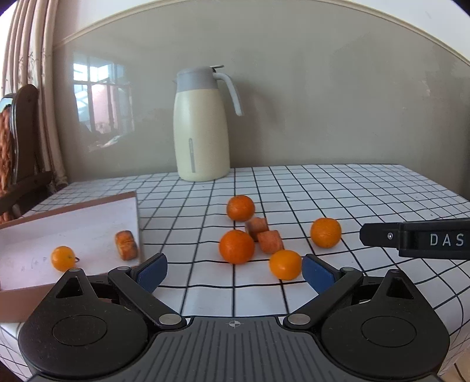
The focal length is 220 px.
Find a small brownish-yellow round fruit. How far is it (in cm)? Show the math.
Location: (286, 261)
Opposite edges: (285, 249), (285, 280)
Span in pixels = 280 − 249 = 31 px
Actual span ≈ 3.0 cm
Depth = focal length × actual span / span in pixels = 220 × 3.0 / 31 = 21.3 cm
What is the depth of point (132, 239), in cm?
23.8
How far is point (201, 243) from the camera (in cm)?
28.0
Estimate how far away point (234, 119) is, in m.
0.58
